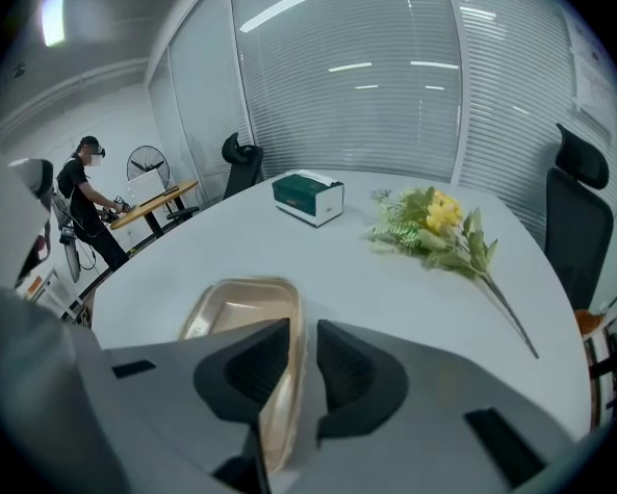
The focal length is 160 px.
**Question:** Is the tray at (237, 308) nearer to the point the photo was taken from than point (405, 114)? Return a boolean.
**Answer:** true

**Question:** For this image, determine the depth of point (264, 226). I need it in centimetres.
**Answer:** I'd say 35.2 centimetres.

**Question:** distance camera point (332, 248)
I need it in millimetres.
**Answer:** Maybe 264 millimetres.

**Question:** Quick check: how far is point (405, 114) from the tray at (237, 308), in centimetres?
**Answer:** 77.9 centimetres

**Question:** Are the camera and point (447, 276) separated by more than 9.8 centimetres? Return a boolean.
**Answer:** true

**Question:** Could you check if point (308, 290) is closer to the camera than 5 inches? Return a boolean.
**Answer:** false

